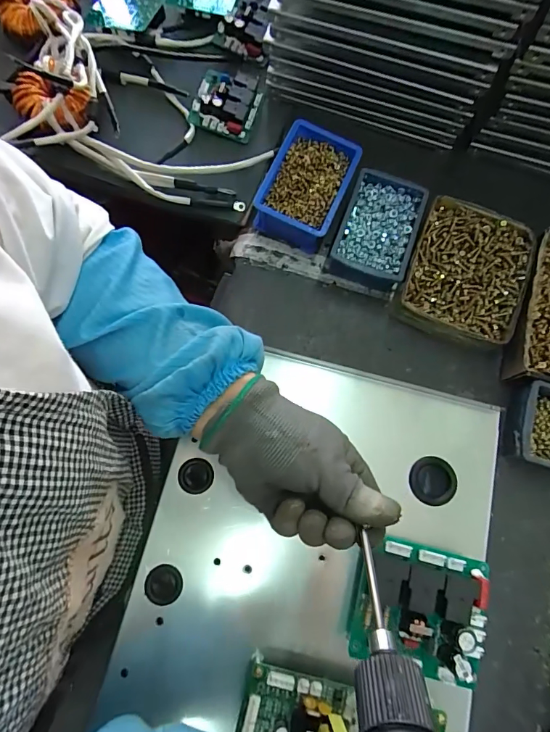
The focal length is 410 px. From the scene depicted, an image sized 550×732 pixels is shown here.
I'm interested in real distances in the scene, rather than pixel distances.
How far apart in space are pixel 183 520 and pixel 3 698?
278mm

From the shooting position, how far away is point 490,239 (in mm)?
540

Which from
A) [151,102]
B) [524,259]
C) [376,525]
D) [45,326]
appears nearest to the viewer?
[45,326]

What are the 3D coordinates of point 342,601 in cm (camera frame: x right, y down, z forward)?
(6.0, 21.1, 36.8)

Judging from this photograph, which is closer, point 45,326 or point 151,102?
point 45,326

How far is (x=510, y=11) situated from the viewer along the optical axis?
44.6 cm

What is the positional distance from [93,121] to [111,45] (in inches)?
5.67

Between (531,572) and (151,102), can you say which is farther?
(151,102)

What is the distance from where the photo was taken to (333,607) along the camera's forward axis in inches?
14.43

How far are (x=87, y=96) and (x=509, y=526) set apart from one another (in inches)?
29.76

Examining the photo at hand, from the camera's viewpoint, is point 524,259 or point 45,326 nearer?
point 45,326

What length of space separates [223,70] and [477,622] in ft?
2.396

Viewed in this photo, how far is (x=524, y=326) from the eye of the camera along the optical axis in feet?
1.663

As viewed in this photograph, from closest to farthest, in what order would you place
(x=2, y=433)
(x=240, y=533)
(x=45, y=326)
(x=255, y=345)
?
(x=2, y=433) < (x=45, y=326) < (x=255, y=345) < (x=240, y=533)

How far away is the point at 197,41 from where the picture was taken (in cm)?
61.1

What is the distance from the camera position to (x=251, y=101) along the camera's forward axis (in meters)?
0.589

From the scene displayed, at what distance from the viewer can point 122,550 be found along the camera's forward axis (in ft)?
1.190

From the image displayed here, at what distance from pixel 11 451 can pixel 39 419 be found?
19 millimetres

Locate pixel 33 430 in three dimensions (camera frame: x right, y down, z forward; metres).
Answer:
(-0.108, 0.029, 0.186)

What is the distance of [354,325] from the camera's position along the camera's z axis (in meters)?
0.533

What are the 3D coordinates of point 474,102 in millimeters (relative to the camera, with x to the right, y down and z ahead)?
(255, -336, 526)

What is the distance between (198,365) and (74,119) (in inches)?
19.04

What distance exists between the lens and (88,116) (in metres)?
0.545
